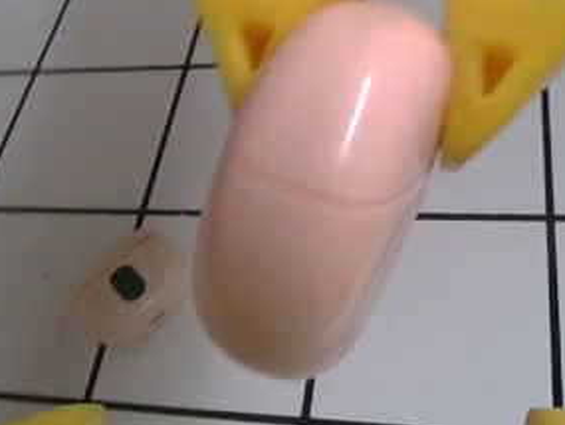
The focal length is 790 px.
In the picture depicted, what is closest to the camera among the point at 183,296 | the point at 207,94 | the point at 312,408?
the point at 312,408

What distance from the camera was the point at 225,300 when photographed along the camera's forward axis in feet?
0.289

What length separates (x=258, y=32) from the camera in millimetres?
102

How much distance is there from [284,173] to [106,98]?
0.397m

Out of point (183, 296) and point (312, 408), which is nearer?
point (312, 408)

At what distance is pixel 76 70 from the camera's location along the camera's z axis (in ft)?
1.561

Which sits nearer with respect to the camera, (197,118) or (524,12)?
(524,12)

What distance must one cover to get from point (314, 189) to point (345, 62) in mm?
15

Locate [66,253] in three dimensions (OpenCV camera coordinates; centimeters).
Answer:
(-10.9, 2.0, 40.3)

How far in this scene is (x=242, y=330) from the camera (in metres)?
0.090

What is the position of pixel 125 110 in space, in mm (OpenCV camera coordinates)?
(-89, -59, 449)

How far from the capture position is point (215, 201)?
0.085 m

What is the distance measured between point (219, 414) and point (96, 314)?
2.77 inches

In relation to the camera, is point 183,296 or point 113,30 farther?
point 113,30

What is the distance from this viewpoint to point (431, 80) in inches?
3.52

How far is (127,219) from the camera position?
15.95 inches

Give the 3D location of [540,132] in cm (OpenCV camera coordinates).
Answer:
(12.6, -3.9, 37.7)

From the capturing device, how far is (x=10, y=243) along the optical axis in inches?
16.30

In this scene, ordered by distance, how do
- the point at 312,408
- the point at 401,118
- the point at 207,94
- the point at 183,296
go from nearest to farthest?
the point at 401,118
the point at 312,408
the point at 183,296
the point at 207,94

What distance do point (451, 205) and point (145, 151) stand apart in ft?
0.550

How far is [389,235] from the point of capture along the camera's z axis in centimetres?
8.7

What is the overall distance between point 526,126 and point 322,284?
32.4 centimetres

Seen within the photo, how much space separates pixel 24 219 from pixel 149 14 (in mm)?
154
